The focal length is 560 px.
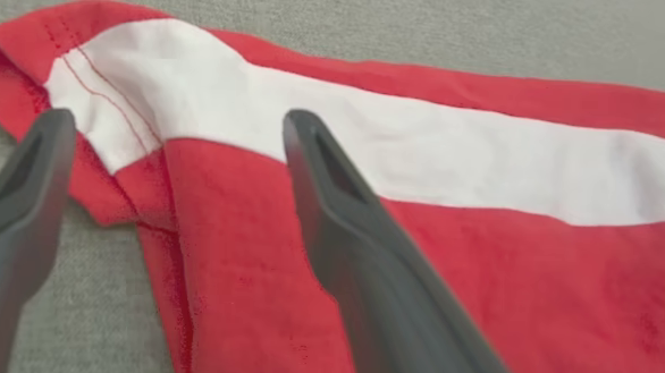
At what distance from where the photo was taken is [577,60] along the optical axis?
1.111 feet

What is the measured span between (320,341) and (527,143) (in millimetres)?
119

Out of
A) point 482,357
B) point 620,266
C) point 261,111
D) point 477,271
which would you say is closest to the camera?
point 482,357

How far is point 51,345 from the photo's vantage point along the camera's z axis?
11.9cm

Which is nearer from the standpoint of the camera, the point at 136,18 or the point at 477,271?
the point at 136,18

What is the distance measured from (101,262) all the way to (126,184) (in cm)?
2.0

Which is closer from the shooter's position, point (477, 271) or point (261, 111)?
point (261, 111)

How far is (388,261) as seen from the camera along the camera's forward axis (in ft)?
0.26

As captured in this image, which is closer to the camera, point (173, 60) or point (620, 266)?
point (173, 60)

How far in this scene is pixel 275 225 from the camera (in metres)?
0.14

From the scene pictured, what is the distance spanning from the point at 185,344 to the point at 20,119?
0.229ft

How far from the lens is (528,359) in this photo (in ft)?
0.59

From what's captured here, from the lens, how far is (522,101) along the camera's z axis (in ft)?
0.78

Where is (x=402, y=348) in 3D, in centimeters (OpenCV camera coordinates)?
(0.7, 1.8, 7.1)

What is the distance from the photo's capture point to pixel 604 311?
20.3 centimetres

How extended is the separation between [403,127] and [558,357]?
7.9 centimetres

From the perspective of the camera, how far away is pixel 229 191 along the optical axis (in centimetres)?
13.7

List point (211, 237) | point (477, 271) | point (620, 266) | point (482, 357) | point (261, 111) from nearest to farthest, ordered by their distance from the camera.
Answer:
point (482, 357) < point (211, 237) < point (261, 111) < point (477, 271) < point (620, 266)

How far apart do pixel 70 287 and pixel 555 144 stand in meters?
0.18

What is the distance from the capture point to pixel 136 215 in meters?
0.14

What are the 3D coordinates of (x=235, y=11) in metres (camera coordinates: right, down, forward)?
(-0.035, -0.066, 0.202)

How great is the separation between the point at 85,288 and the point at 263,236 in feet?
0.15

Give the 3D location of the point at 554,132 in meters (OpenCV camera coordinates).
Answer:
(0.082, -0.022, 0.234)
